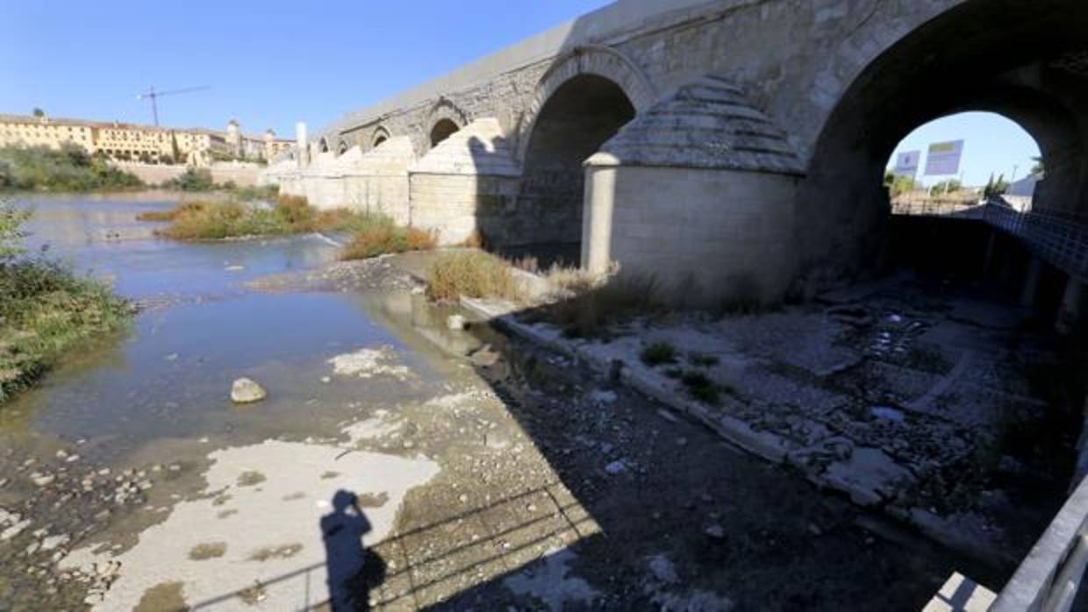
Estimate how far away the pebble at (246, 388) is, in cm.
481.6
